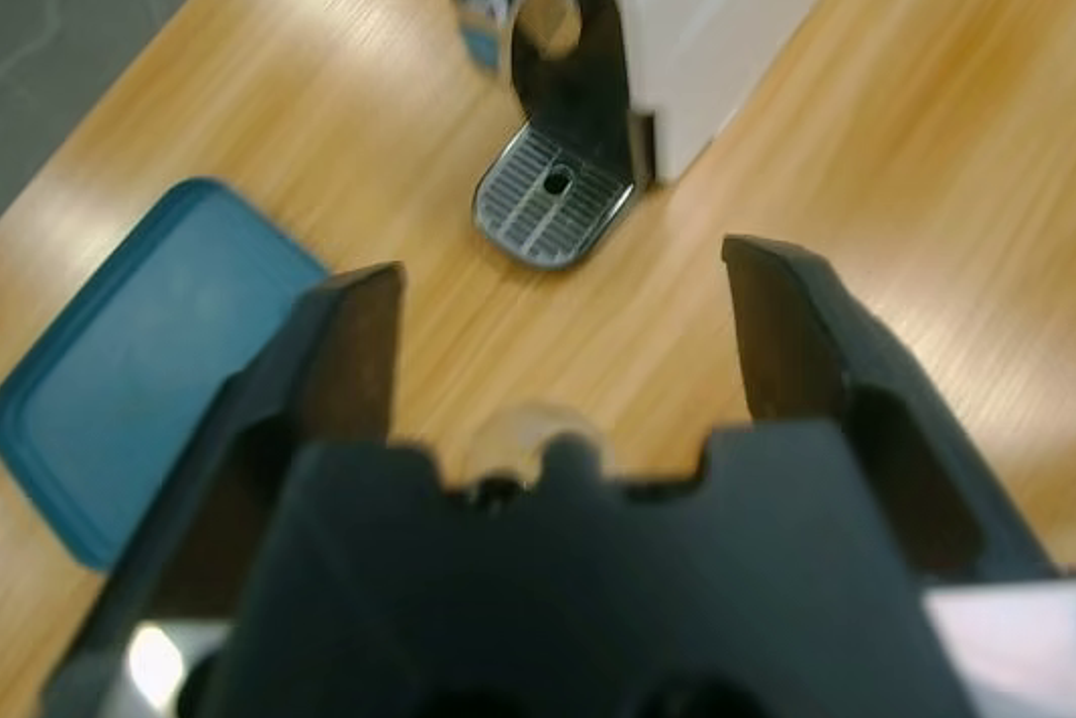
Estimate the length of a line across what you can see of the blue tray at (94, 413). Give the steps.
Actual size ≈ 24.0 cm
Edge pixels: (34, 504), (251, 210)
Size in the image = √((251 − 34)² + (504 − 210)²) = 365 px
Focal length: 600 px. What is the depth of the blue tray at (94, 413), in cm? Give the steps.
Distance from the camera = focal length × actual size / size in the image = 600 × 24.0 / 365 = 39.5 cm
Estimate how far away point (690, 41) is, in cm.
25.9
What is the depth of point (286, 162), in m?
0.430
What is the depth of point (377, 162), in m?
0.418
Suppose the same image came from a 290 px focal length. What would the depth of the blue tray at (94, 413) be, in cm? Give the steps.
Distance from the camera = focal length × actual size / size in the image = 290 × 24.0 / 365 = 19.1 cm
